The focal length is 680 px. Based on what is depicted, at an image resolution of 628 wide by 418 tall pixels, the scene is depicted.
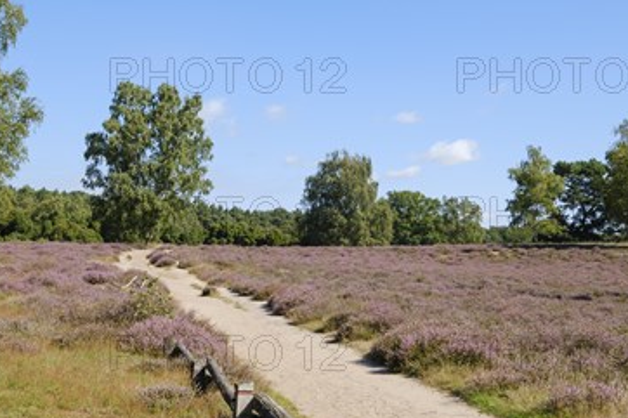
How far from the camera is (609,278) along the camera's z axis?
45393mm

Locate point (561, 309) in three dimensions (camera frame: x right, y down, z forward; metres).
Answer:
(9.02, 3.71, 25.22)

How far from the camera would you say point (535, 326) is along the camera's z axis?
789 inches

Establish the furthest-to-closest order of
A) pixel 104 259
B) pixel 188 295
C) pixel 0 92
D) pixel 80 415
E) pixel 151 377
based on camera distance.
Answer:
pixel 104 259
pixel 0 92
pixel 188 295
pixel 151 377
pixel 80 415

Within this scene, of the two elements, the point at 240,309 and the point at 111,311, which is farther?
the point at 240,309

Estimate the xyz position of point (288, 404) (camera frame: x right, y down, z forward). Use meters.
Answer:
(-0.50, 3.90, 13.28)

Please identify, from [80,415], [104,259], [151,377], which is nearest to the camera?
[80,415]

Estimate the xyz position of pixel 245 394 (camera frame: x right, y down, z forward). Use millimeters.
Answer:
(-994, 2691, 9663)

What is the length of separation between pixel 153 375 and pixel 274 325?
33.8ft

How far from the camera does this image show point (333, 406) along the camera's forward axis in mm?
13364

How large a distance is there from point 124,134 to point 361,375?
2333 inches

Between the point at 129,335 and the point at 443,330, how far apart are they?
8.24 meters

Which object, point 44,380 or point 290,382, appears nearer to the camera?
point 44,380

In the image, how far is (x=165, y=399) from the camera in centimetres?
1171

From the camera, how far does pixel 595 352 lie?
16460 mm

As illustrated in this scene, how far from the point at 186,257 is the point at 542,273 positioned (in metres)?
25.7

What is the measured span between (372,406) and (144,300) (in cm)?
951

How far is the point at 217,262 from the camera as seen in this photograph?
4768cm

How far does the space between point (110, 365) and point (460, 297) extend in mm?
17774

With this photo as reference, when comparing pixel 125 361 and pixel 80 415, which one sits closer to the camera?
pixel 80 415

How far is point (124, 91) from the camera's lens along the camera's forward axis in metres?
71.8

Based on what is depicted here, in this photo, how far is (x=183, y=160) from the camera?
72000mm

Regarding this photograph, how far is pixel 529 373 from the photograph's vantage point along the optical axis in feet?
48.1
